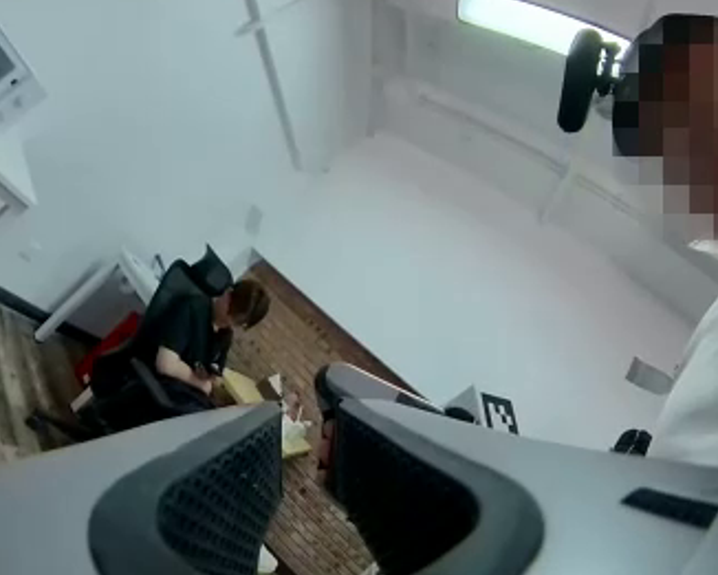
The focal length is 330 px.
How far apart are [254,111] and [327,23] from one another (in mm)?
809

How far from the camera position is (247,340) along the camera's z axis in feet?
7.850

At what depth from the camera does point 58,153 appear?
1140 millimetres

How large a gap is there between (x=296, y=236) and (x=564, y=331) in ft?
7.068

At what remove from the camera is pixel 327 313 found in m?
2.397

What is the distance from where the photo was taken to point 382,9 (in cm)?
205.4

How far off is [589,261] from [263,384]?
8.746ft

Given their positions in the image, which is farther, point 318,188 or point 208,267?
point 318,188

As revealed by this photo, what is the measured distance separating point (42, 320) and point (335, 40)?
2787mm

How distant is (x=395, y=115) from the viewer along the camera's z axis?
9.411 ft

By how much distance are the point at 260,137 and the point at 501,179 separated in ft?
6.547

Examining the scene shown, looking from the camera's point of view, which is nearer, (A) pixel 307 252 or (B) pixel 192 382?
(B) pixel 192 382

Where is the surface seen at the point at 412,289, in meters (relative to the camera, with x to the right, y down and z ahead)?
(0.393, 0.019, 2.448)

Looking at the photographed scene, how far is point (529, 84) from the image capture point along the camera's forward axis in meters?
1.993

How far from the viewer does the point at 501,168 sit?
8.508 feet

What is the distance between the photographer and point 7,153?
0.741 m

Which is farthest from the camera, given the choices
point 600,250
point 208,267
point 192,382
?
point 600,250

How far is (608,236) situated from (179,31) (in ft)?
10.604

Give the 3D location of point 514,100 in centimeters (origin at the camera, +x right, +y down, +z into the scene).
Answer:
(119.2, -134.1, 215.7)

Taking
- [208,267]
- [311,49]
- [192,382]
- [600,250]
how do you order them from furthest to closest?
[600,250] → [311,49] → [208,267] → [192,382]

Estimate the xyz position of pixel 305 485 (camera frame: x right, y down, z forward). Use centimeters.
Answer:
(-31.2, 127.5, 200.0)

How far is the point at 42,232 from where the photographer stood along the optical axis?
1306mm
